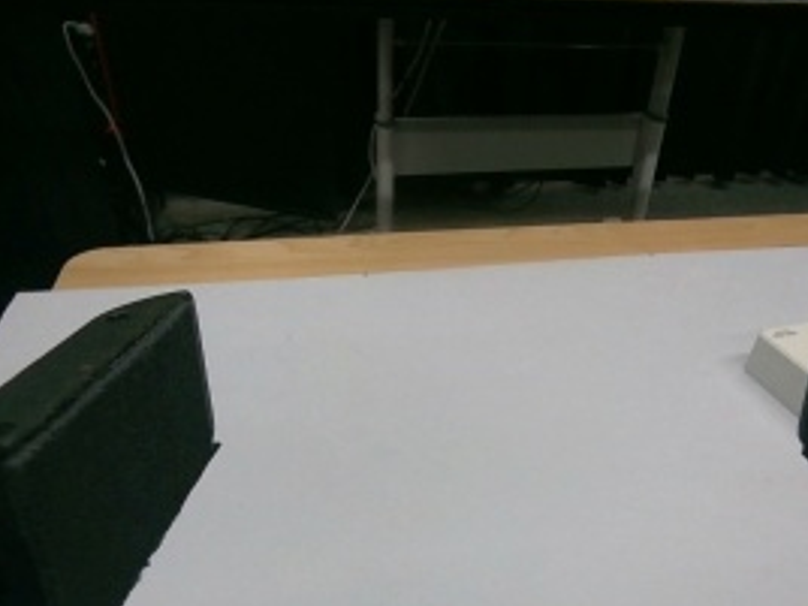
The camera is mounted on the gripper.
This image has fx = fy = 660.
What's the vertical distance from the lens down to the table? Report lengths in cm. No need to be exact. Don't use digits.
twenty centimetres
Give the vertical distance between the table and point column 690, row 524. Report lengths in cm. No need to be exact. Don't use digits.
zero centimetres
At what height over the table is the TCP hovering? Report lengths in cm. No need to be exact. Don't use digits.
fourteen centimetres
